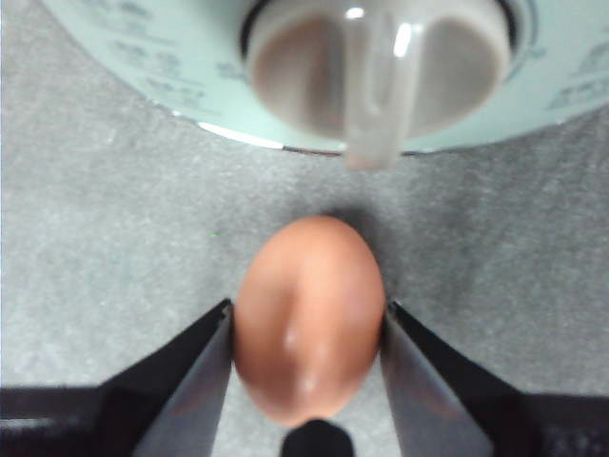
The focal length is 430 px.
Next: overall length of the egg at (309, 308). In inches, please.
Roughly 2.2 inches.

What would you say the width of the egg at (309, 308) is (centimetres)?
Roughly 3.9 centimetres.

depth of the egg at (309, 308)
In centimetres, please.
Roughly 10.3 centimetres.

